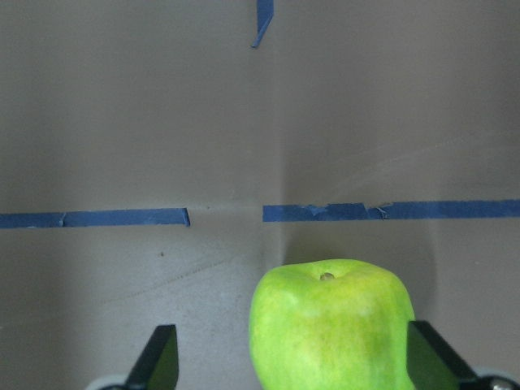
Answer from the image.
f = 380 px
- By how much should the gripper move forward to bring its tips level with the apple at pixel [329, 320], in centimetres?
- 0.6 centimetres.
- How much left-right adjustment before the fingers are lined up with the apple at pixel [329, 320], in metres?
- Right: 0.018 metres.
